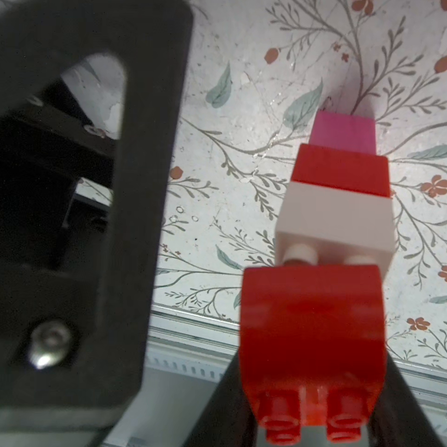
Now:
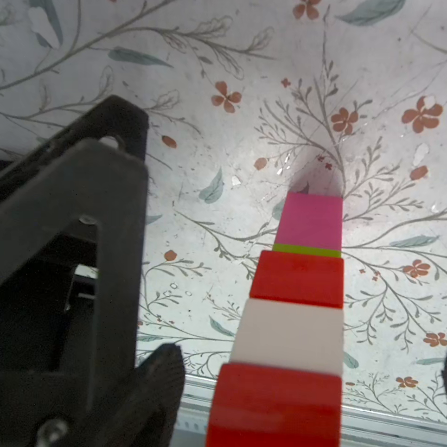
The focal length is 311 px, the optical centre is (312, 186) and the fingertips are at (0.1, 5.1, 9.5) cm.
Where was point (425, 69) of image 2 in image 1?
out of view
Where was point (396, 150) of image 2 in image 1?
[420, 35]
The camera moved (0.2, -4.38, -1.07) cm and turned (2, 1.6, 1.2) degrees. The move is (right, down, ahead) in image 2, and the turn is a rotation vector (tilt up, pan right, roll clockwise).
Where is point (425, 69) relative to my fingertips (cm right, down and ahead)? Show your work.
Same point in image 1: out of view, so can't triangulate
Estimated depth ≈ 13.5 cm
Right of the camera ≈ 4.9 cm
Down from the camera ≈ -4.7 cm
Offset = (right, down, depth) - fingertips = (4.9, -4.7, 13.5) - (0.1, 5.1, 9.5) = (4.8, -9.8, 4.0) cm
Between the fingers? no
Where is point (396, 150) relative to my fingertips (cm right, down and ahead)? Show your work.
Same point in image 1: (420, 35)
Lens distortion: small
Corrected for the turn = (420, 35) rotated by (-2, -1.6, -1.2) degrees = (406, 47)
Shift in y = 47 - 150 = -103 px
Pixels from centre = 47 - 186 = -139 px
Depth = (focal length * move down - pixels from centre * move ahead) / shift = (311 * (-4.38) - (-139) * (-1.07)) / (-103) = (-1362.18 - 148.73) / (-103) = -1510.91 / (-103) = 14.7 cm
Right of the camera = (x - centre x) * depth / focal length = (396 - 312) * 14.7 / 311 = 4.0 cm
Down from the camera = (y - centre y) * depth / focal length = (150 - 186) * 14.7 / 311 = -1.7 cm
Offset = (right, down, depth) - fingertips = (4.0, -1.7, 14.7) - (0.1, 5.1, 9.5) = (3.9, -6.8, 5.2) cm
Between the fingers? no
